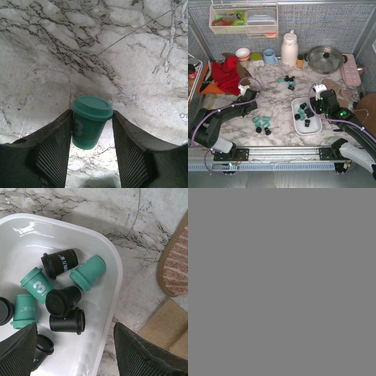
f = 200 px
Side offset from my fingertips to the glossy white storage basket @ (7, 230)? Reply in plain English. -> It's 0.078 m to the left.
Please estimate how far the glossy white storage basket @ (7, 230) lies ahead of the gripper tips along its pointing axis. Reply in plain English. -> 0.134 m in the pointing direction.
